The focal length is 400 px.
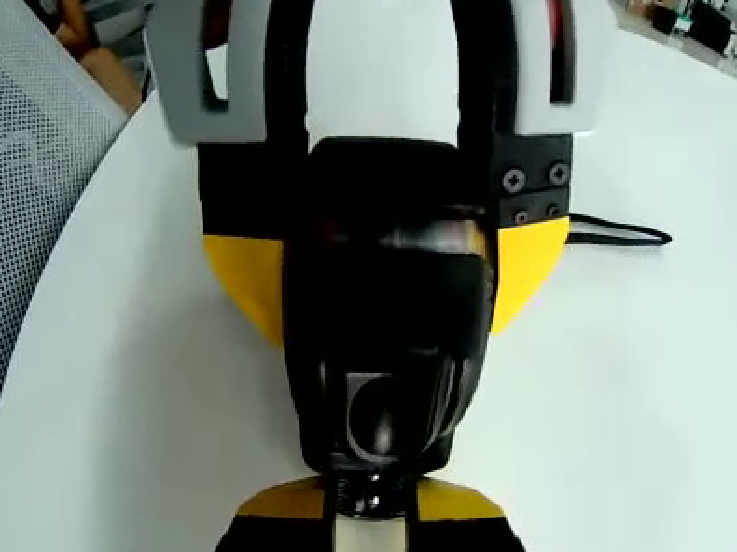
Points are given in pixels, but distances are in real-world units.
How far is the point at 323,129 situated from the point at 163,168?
100mm

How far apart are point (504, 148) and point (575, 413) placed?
107 millimetres

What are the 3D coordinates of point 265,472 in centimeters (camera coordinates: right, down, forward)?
(-3.6, 6.8, 12.2)

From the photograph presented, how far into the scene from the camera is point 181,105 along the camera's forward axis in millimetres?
71

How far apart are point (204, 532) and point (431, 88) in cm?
27.6

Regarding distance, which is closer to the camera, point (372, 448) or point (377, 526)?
point (372, 448)

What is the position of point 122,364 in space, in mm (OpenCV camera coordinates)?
(-106, 37, 143)

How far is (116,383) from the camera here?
138 millimetres

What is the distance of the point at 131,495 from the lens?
113 millimetres

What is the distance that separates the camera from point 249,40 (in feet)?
0.208

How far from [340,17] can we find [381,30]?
5.7 cm

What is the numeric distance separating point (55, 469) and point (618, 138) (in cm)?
37.4

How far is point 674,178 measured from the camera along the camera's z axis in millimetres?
205

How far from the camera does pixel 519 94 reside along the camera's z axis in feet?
0.230

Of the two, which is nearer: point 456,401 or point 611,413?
point 456,401

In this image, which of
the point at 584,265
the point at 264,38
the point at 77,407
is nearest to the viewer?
the point at 264,38

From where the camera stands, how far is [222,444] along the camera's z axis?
4.99 inches

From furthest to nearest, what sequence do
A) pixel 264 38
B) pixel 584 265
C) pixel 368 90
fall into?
pixel 368 90
pixel 584 265
pixel 264 38

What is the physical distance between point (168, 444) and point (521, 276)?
0.135 metres

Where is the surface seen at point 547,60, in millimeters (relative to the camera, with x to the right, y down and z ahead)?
(36, -44, 65)

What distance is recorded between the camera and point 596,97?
0.070m

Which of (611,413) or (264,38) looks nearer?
(264,38)

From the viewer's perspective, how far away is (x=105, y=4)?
2.139ft
